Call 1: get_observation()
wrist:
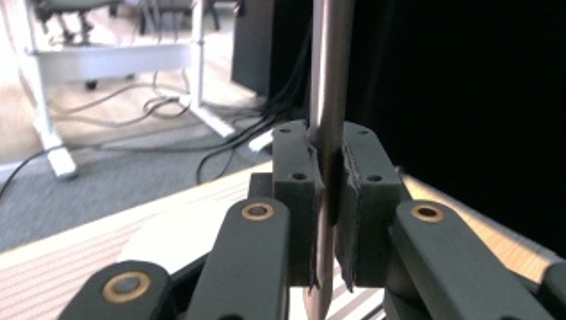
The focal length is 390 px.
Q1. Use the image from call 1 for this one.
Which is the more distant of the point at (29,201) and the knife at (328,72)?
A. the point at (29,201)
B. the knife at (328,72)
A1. A. the point at (29,201)

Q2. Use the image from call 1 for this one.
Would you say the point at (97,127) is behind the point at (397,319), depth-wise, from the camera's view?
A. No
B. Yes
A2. B. Yes

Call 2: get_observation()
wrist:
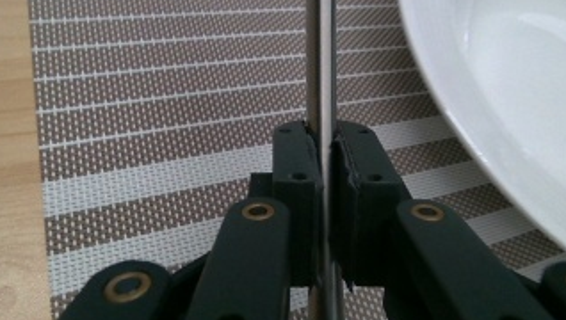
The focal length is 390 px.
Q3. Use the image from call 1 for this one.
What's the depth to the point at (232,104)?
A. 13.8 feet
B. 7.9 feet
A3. B. 7.9 feet

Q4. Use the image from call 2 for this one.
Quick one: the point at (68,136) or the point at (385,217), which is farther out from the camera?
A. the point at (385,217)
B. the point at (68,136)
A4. B. the point at (68,136)

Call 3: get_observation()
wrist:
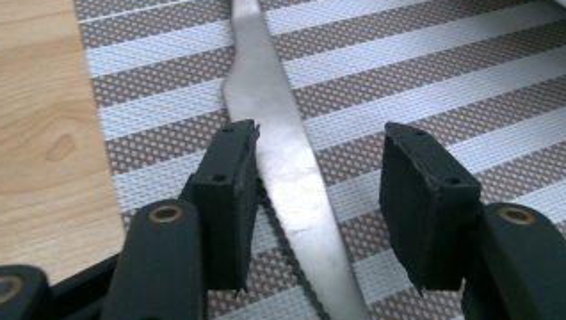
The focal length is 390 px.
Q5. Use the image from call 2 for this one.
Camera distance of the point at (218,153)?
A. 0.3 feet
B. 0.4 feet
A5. B. 0.4 feet

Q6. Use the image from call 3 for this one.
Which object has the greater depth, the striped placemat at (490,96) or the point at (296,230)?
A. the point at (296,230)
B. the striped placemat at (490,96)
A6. B. the striped placemat at (490,96)

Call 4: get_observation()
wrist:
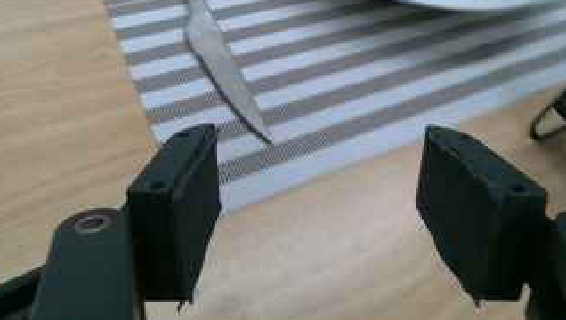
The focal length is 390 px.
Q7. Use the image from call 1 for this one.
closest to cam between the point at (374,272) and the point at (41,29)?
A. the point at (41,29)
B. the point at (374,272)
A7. B. the point at (374,272)

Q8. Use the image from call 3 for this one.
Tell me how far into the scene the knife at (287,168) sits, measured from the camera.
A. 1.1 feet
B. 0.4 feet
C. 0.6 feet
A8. B. 0.4 feet

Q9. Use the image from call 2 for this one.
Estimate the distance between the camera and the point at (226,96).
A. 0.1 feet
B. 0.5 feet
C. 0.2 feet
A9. B. 0.5 feet

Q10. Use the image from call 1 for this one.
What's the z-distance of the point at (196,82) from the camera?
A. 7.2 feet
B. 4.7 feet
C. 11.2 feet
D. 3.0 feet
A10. A. 7.2 feet

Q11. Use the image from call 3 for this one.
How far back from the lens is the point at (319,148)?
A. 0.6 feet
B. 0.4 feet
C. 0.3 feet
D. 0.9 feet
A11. B. 0.4 feet

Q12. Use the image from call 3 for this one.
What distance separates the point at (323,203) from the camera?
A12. 0.4 feet

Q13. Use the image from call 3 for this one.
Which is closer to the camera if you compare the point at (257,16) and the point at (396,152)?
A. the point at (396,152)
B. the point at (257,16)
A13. A. the point at (396,152)

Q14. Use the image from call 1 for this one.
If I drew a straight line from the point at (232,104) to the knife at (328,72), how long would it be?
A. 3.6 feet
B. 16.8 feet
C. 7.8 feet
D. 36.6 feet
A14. C. 7.8 feet

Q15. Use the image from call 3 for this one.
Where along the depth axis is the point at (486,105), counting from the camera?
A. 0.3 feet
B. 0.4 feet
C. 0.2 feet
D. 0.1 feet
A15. B. 0.4 feet

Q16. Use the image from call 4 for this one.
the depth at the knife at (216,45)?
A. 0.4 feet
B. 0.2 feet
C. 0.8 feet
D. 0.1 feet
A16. C. 0.8 feet

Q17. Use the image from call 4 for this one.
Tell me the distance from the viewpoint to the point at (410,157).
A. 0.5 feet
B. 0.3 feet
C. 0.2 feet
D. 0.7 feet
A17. D. 0.7 feet

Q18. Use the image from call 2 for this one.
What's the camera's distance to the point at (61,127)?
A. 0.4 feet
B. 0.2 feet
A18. A. 0.4 feet

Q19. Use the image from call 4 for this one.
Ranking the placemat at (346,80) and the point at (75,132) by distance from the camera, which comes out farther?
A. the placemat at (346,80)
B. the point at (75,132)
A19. A. the placemat at (346,80)

